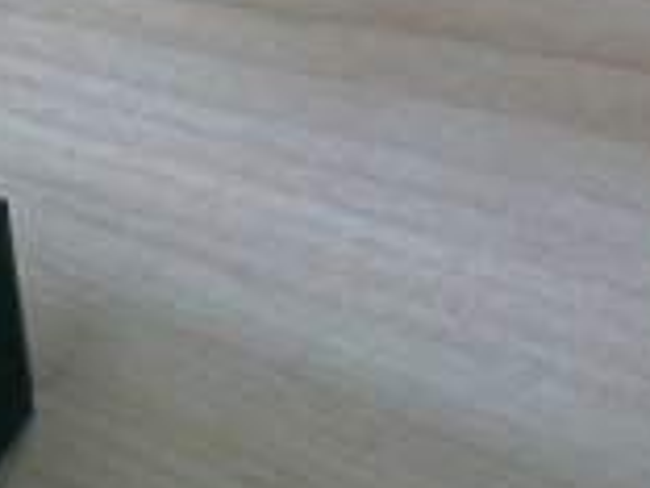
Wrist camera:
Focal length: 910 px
depth from camera for pixel x=510, y=356
A: 0.056 m B: 0.098 m
B: 0.098 m
Estimate how far from the lens pixel x=514, y=202 is.
A: 0.104 m B: 0.063 m
A: 0.104 m
Estimate depth: pixel x=189, y=60.
A: 0.034 m B: 0.019 m C: 0.112 m D: 0.061 m
C: 0.112 m
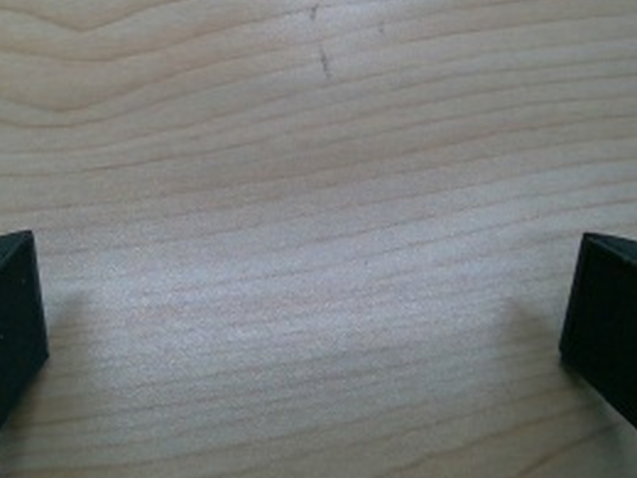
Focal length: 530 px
depth from camera for pixel x=160, y=109
A: 0.060 m B: 0.115 m
B: 0.115 m
Estimate how far from the lens pixel x=452, y=415 is.
A: 0.063 m B: 0.223 m C: 0.096 m D: 0.147 m
C: 0.096 m
Estimate depth: pixel x=425, y=283.
A: 0.180 m B: 0.106 m C: 0.062 m
B: 0.106 m
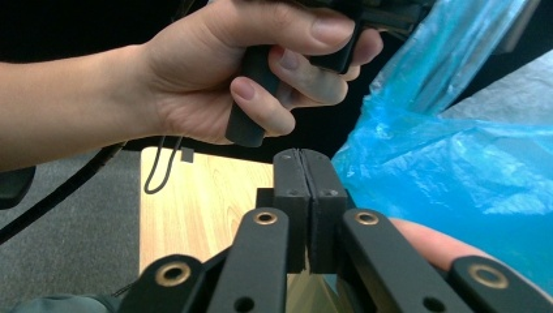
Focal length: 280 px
depth from camera for pixel x=193, y=240
A: 0.195 m B: 0.104 m C: 0.363 m D: 0.056 m
C: 0.363 m
Estimate how far from the lens pixel x=329, y=67 is.
A: 0.275 m B: 0.160 m
B: 0.160 m
Estimate depth: pixel x=376, y=243.
A: 0.103 m B: 0.061 m C: 0.174 m D: 0.036 m
B: 0.061 m
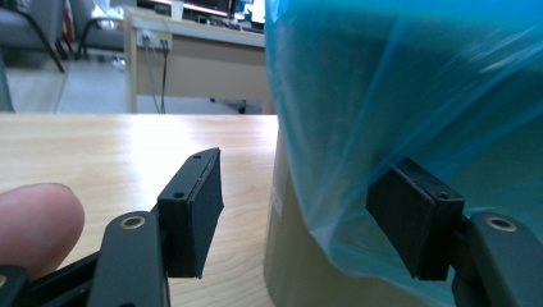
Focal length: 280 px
depth from camera for pixel x=498, y=173
A: 0.131 m B: 0.087 m
B: 0.087 m
Estimate how far from the lens pixel x=169, y=195 is.
A: 0.073 m B: 0.045 m C: 0.119 m D: 0.027 m
A: 0.073 m
Estimate depth: pixel x=222, y=102.
A: 0.621 m B: 1.313 m C: 2.777 m D: 0.293 m
C: 2.777 m
